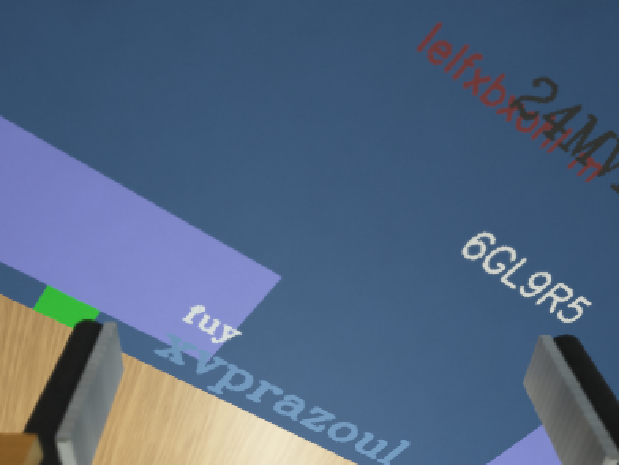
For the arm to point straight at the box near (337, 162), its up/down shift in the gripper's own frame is 2 centimeters up.
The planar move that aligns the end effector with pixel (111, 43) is 5 centimeters to the left and 5 centimeters up.
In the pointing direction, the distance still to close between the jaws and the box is 4 centimeters.
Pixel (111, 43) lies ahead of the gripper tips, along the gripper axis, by 4 centimeters.
